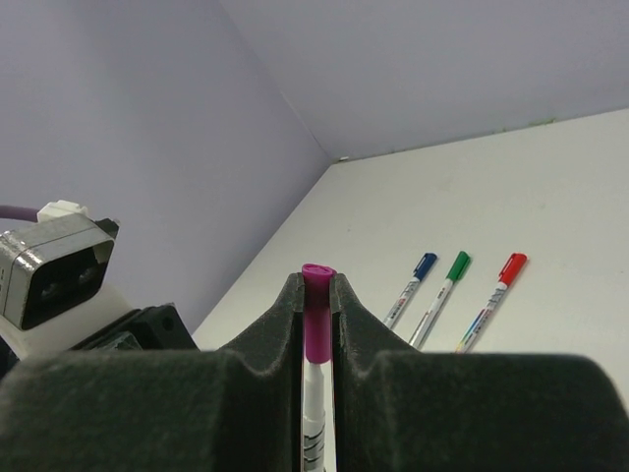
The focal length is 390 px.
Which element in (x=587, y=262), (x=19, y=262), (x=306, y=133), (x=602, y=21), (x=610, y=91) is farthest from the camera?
(x=306, y=133)

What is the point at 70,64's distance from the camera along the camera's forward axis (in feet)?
2.075

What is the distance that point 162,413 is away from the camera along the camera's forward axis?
0.032 meters

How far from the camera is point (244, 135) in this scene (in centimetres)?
82.9

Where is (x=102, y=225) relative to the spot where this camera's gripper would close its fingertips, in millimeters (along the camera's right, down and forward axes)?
(-107, -24, 41)

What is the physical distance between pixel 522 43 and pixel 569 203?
0.248 meters

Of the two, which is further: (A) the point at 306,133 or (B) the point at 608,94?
(A) the point at 306,133

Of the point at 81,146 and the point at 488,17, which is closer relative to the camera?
the point at 488,17

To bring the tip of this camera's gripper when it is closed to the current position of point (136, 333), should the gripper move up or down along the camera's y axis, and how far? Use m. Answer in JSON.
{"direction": "down", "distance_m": 0.033}

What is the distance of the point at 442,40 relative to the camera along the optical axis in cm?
58.4

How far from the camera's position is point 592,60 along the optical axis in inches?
19.36

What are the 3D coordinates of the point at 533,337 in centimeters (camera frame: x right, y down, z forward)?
(19.1, 8.7, 34.3)

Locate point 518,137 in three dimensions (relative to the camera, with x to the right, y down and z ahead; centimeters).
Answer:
(29.5, -15.5, 57.1)

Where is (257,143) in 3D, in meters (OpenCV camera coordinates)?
(-0.139, -0.216, 0.850)

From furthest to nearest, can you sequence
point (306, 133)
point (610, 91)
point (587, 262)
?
1. point (306, 133)
2. point (610, 91)
3. point (587, 262)

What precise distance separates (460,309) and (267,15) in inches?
25.70

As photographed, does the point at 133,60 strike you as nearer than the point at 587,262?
No

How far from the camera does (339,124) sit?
0.859 m

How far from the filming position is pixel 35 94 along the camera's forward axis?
607 mm

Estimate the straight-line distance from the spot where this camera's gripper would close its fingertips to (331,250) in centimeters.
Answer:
50.8

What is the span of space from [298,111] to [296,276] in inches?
32.54

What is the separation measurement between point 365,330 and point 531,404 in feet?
0.192

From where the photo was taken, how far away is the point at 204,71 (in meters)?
0.770

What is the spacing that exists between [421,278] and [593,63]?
359mm

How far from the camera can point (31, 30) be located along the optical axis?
601mm

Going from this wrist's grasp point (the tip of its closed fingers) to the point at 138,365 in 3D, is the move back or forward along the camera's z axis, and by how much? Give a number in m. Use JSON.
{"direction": "back", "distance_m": 0.115}

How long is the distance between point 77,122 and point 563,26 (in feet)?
2.428
